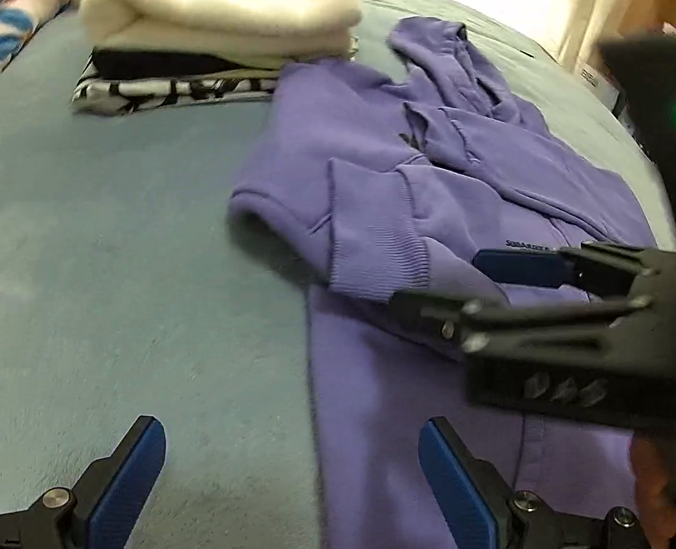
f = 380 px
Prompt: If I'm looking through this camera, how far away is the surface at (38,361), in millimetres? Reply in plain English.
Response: In camera coordinates, the surface at (38,361) has a depth of 143 mm.

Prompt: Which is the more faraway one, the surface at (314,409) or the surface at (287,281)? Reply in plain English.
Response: Between the surface at (287,281) and the surface at (314,409), the one that lies farther from the camera is the surface at (287,281).

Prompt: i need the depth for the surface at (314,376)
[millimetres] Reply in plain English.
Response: The surface at (314,376) has a depth from the camera of 171 mm.

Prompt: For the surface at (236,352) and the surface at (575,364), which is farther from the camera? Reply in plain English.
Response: For the surface at (236,352) versus the surface at (575,364), the deeper object is the surface at (236,352).

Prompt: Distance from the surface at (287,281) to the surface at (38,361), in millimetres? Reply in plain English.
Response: The distance of the surface at (38,361) from the surface at (287,281) is about 144 mm.

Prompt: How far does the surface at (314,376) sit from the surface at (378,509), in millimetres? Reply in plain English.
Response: The 3D distance between the surface at (378,509) and the surface at (314,376) comes to 68 mm.

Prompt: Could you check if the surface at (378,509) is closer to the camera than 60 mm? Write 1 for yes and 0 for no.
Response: 0

